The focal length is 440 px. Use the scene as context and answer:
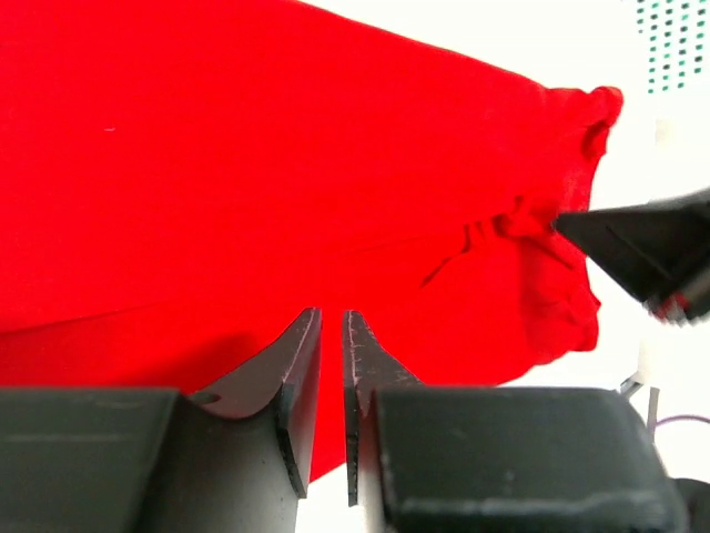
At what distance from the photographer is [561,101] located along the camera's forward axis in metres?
0.351

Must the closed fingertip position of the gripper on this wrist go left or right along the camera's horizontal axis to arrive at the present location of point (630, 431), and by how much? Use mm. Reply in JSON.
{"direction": "right", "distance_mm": 26}

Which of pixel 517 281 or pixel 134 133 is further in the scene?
pixel 517 281

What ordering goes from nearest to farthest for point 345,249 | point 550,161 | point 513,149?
point 345,249 → point 513,149 → point 550,161

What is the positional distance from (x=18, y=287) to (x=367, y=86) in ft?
0.538

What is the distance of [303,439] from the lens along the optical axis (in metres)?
0.111

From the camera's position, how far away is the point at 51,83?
0.125 meters

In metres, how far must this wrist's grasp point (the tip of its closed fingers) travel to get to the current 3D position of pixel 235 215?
0.057

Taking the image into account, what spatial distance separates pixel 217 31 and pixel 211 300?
99 mm

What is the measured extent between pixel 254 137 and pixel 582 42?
37.4 centimetres

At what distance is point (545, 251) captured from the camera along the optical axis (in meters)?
0.357

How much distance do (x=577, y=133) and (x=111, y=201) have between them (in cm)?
38.2

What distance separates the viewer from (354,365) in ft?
0.304

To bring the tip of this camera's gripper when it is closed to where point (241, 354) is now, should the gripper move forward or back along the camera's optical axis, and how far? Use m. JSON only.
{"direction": "forward", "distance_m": 0.024}

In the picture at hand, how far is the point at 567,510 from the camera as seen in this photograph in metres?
0.028

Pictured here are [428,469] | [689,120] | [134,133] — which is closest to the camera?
[428,469]

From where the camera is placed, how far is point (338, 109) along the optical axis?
19.8 centimetres

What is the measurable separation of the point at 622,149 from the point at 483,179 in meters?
0.338

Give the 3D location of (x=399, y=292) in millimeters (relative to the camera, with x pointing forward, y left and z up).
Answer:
(238, -29, -12)

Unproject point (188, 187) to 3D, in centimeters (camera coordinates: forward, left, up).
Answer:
(15.5, 5.7, 3.0)

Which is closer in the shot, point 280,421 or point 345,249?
point 280,421

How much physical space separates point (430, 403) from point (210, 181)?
0.146m

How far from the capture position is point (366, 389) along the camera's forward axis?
0.079m

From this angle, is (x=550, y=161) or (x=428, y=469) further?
(x=550, y=161)

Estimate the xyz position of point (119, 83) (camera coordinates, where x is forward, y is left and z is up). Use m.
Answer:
(0.137, 0.072, 0.059)

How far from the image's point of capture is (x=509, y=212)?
1.015 ft

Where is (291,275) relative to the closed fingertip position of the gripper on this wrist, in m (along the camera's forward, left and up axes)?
(0.038, 0.018, 0.015)
